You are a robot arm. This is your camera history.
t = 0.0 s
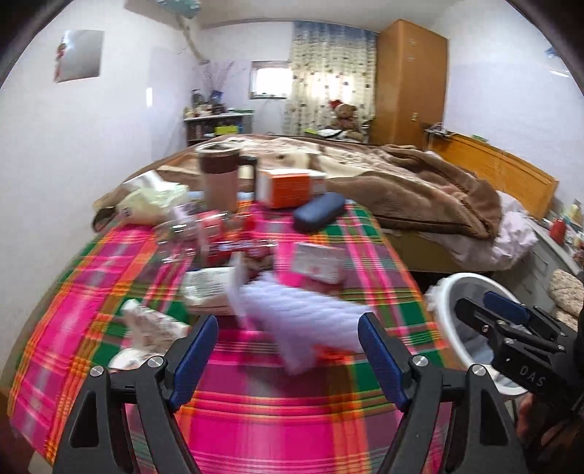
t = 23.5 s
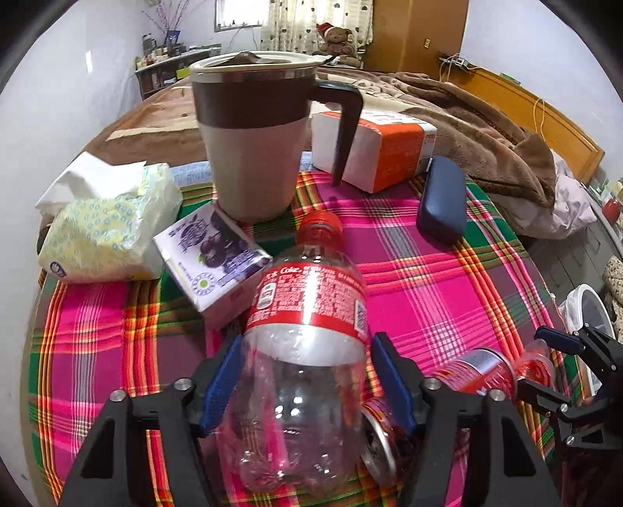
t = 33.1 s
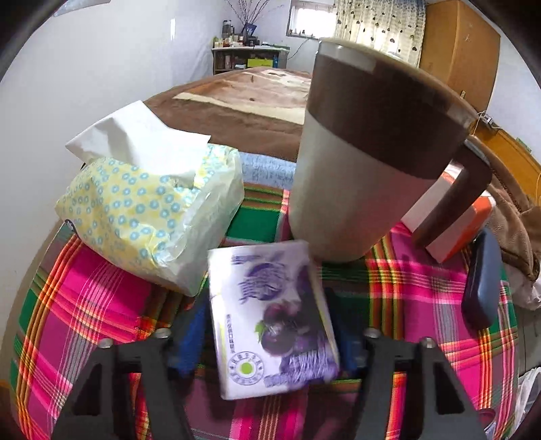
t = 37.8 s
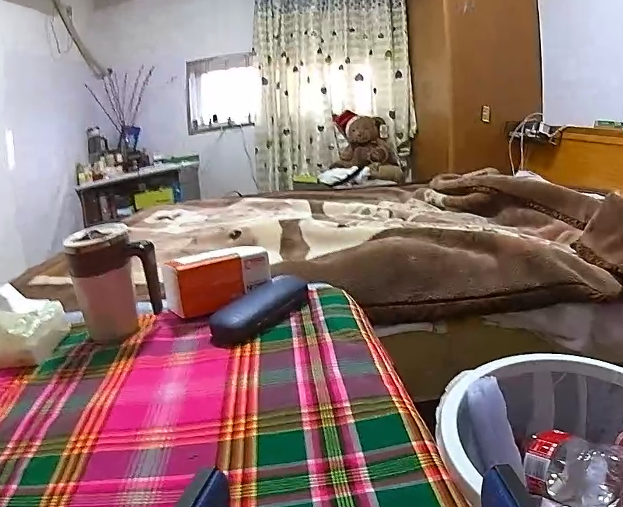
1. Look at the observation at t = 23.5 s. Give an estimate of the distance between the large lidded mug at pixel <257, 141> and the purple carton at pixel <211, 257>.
~7.8 cm
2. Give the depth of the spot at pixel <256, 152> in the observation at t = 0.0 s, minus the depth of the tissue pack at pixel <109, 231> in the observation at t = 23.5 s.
102.0 cm
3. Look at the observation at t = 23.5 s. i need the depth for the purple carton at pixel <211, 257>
~13.2 cm
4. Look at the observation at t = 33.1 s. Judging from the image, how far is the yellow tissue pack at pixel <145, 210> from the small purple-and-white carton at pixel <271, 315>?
~7.2 cm
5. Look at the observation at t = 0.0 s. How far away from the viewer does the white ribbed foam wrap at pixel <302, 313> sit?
~16.9 cm
